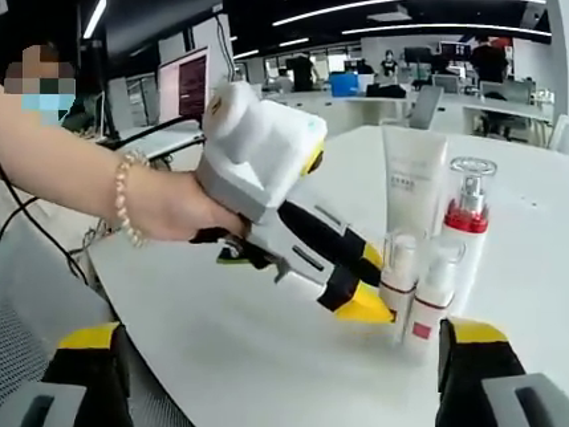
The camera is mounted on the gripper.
Need depth of the point at (x=386, y=44) from the camera.
1) 473.4 centimeters
2) 2259.4 centimeters
3) 1034.2 centimeters
4) 216.7 centimeters
1

Need depth of the point at (x=398, y=341) from the camera.
1) 21.8 centimeters
2) 95.0 centimeters
3) 45.5 centimeters
1

Need depth of the point at (x=239, y=234) from the camera.
1) 37.9 centimeters
2) 19.7 centimeters
2

Need depth of the point at (x=174, y=118) from the camera.
1) 38.1 centimeters
2) 17.5 centimeters
3) 83.1 centimeters
3

Need depth of the point at (x=296, y=203) from the camera.
1) 44.0 centimeters
2) 22.5 centimeters
2

Need depth of the point at (x=93, y=210) from the camera.
1) 18.9 centimeters
2) 13.4 centimeters
1

What's the z-distance of the point at (x=458, y=53) from the camera?
1) 95.7 centimeters
2) 48.8 centimeters
3) 368.0 centimeters
4) 187.6 centimeters
3

